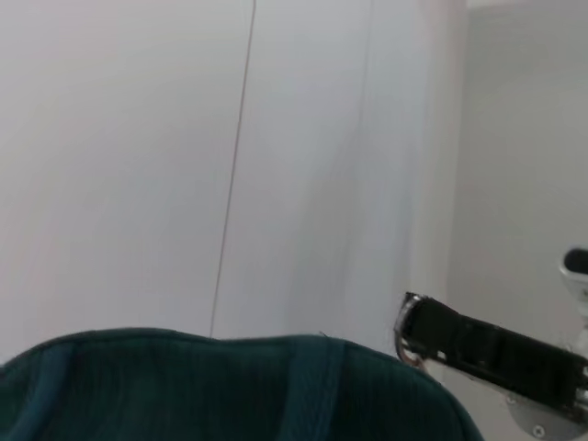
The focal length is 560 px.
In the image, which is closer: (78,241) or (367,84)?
(78,241)

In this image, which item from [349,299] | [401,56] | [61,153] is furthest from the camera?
[401,56]

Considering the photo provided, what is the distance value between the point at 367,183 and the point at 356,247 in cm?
12.5

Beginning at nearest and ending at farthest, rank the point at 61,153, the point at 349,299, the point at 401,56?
the point at 61,153 < the point at 349,299 < the point at 401,56

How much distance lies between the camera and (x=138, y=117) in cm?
54.9

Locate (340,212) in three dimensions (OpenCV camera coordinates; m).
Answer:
(0.088, -0.017, 0.942)

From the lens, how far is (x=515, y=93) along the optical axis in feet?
5.20

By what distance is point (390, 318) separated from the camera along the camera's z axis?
1.16 metres

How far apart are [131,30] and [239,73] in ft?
0.57

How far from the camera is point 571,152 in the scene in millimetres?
1487

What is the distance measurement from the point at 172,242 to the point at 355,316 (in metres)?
0.50

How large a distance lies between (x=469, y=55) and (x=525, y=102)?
0.23 m

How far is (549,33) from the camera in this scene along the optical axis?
61.87 inches

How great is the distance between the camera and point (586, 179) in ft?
4.79

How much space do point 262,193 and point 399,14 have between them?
0.62m

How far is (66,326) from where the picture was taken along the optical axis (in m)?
0.49

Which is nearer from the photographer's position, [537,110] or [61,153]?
[61,153]

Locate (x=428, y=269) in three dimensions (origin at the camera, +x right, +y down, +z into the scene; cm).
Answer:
(34.8, 11.6, 139.3)

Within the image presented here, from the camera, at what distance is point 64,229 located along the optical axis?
1.575ft

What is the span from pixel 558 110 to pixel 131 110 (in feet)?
4.36

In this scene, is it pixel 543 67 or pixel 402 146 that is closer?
pixel 402 146

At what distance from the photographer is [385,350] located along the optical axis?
3.733 feet

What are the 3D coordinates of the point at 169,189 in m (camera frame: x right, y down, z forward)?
(-0.125, -0.035, 0.588)
